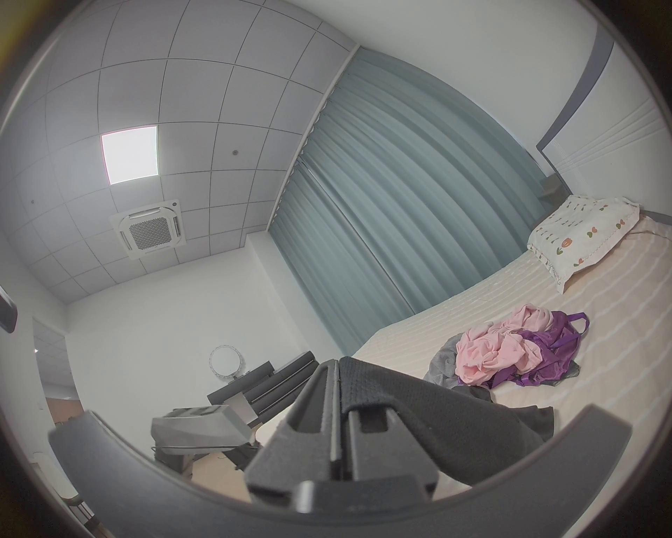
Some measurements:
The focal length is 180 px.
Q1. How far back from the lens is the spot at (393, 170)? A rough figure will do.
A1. 155 cm.

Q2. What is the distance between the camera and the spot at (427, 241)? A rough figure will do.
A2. 155 cm.

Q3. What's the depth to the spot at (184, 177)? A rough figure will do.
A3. 156 cm.

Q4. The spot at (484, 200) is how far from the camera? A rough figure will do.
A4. 112 cm.

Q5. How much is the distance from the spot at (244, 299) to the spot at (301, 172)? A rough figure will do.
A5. 229 cm.

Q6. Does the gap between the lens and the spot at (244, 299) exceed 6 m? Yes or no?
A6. No.

